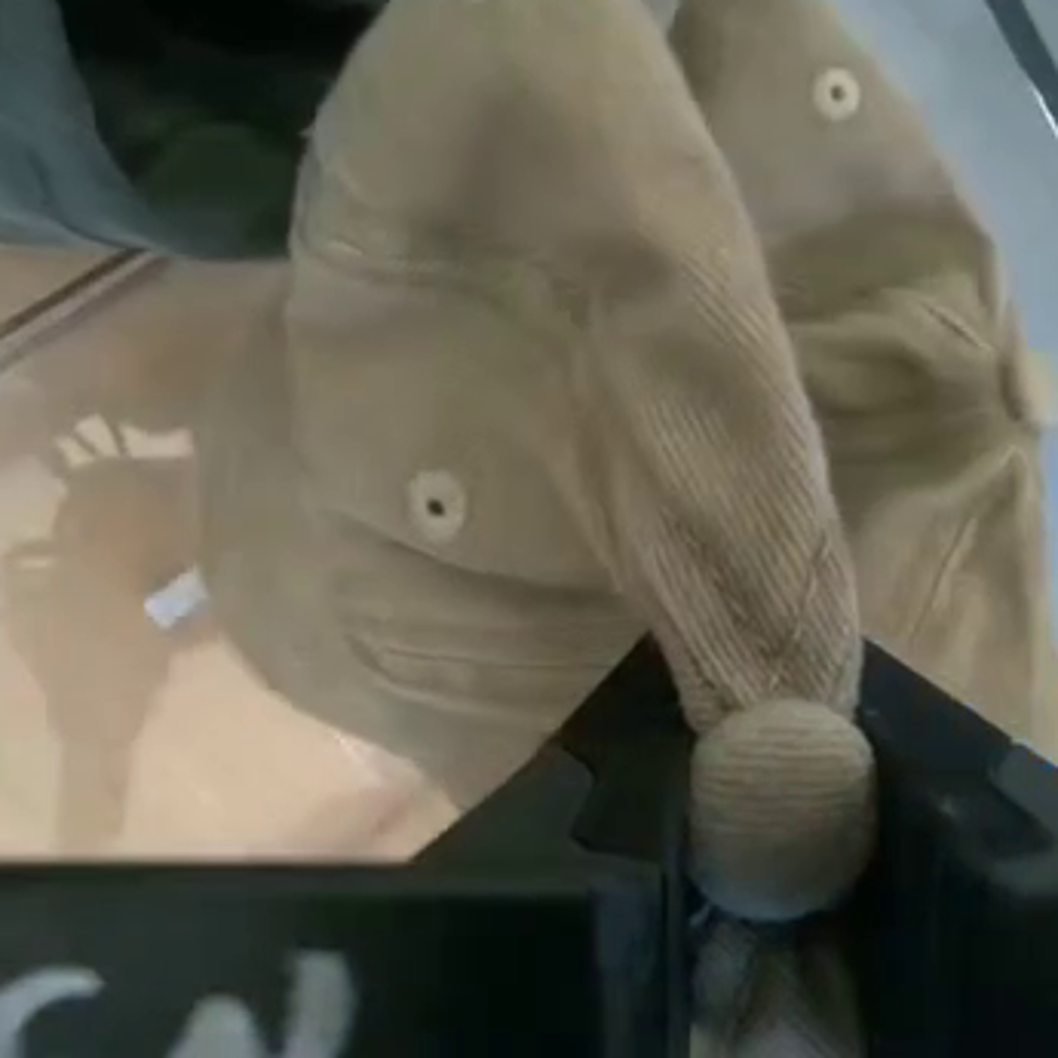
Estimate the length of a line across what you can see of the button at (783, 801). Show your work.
Actual size ≈ 1.7 cm
Edge pixels: (783, 700), (783, 918)
Size in the image = 918 − 700 = 218 px
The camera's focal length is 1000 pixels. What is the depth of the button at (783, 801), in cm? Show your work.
Depth = focal length × actual size / size in the image = 1000 × 1.7 / 218 = 7.8 cm
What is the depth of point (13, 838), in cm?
26.1
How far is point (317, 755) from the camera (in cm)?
29.4
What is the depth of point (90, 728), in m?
0.268
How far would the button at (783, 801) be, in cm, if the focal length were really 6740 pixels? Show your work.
Depth = focal length × actual size / size in the image = 6740 × 1.7 / 218 = 52.6 cm
